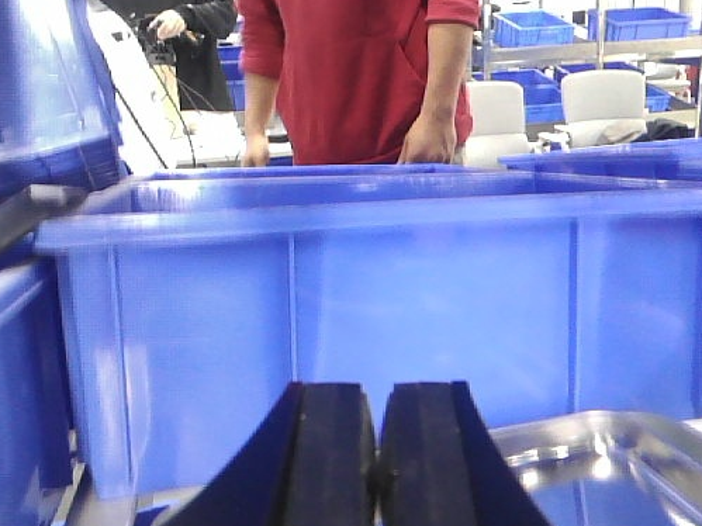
Does the point at (588, 350) sit beyond the 400 mm mark from the camera? Yes or no? -> Yes.
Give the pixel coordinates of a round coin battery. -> Not visible.
